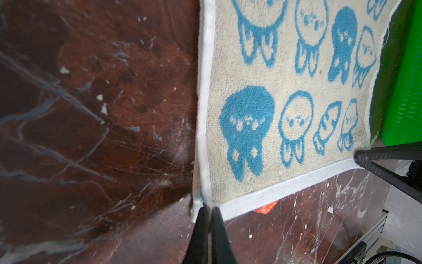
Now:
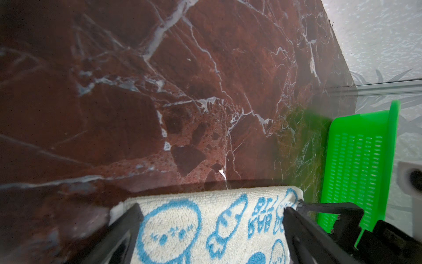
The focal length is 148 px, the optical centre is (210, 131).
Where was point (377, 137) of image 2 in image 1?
out of view
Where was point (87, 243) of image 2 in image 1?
moved
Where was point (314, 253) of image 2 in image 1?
on the gripper
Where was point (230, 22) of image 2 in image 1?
out of view
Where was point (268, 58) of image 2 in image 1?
out of view
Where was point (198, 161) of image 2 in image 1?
out of view
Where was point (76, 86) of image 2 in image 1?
out of view
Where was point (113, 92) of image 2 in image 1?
out of view
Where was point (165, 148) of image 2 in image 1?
out of view
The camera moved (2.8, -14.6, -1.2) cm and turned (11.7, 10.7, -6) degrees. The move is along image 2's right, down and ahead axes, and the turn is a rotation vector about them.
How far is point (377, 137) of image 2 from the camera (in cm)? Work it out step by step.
Match in image 1: out of view, so can't triangulate
Depth ~ 26.5 cm
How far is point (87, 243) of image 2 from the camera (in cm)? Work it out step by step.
Match in image 1: it moved, so can't triangulate
Depth ~ 8.4 cm
